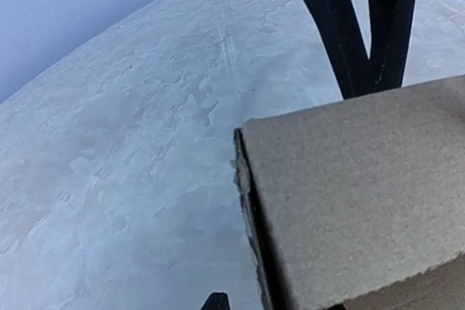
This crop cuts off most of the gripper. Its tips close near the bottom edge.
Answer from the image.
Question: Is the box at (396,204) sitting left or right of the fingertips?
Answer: right

